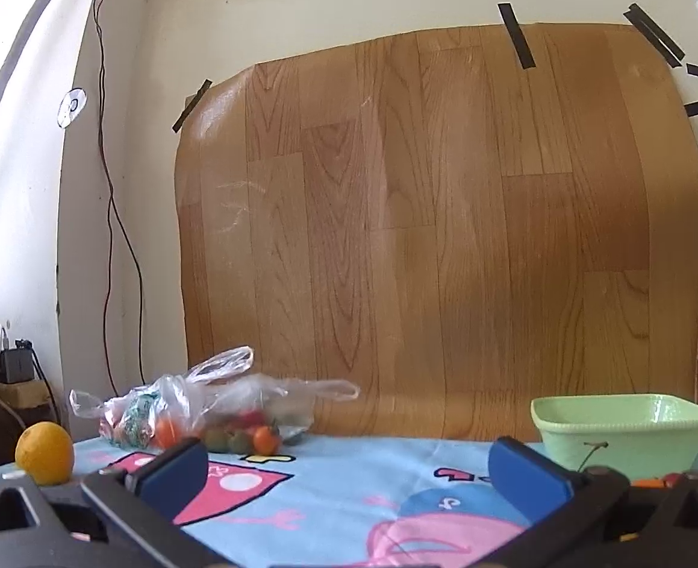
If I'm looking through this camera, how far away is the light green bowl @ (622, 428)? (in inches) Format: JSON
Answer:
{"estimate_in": 11.4}
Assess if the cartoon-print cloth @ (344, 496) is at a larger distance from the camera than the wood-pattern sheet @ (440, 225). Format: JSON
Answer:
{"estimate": false}
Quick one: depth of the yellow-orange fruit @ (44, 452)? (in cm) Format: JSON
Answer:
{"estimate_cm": 32.1}
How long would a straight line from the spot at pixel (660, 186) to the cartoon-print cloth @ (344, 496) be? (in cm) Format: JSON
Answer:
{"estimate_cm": 48.3}
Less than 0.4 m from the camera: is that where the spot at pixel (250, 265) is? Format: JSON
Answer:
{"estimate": false}
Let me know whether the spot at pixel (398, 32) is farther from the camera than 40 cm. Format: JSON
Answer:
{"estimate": true}
